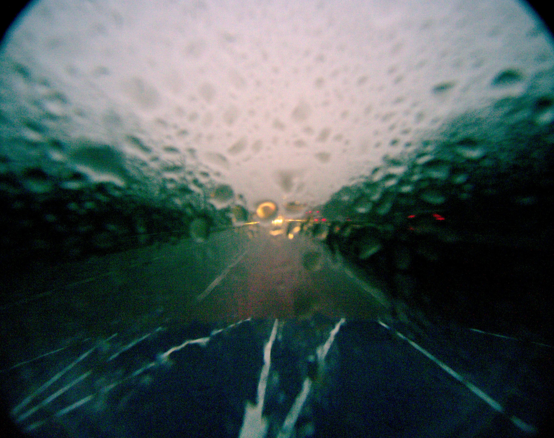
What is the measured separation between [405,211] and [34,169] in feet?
299

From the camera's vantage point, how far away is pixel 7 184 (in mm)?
18357

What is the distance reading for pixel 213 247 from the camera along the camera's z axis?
12.4 meters

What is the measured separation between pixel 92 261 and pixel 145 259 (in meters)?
2.44

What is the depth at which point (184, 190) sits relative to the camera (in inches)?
2248

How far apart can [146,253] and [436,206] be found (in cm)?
6806

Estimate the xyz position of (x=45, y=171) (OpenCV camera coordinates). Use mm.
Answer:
(-47507, -10207, 39783)

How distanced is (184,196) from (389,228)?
59519 mm

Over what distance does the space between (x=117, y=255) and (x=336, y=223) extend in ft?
42.5

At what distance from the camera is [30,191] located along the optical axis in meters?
19.5

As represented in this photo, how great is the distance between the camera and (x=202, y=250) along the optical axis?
36.5 feet

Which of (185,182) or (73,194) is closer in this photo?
(73,194)

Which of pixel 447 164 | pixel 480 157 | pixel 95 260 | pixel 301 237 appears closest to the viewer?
pixel 95 260

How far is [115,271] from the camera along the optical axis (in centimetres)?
700

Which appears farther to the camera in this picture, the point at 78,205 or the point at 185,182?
the point at 185,182

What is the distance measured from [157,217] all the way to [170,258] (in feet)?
140

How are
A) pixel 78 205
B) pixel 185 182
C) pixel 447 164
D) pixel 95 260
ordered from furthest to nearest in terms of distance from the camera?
pixel 185 182
pixel 447 164
pixel 78 205
pixel 95 260

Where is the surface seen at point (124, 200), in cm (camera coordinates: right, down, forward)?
(-2855, -376, 3621)

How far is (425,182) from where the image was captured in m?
44.7

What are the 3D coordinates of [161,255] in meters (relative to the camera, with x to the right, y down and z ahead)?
(-6.01, 1.76, 10.04)

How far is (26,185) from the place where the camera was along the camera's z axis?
19.0 metres

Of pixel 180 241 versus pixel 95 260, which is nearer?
pixel 95 260

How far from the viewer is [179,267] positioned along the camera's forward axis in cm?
733
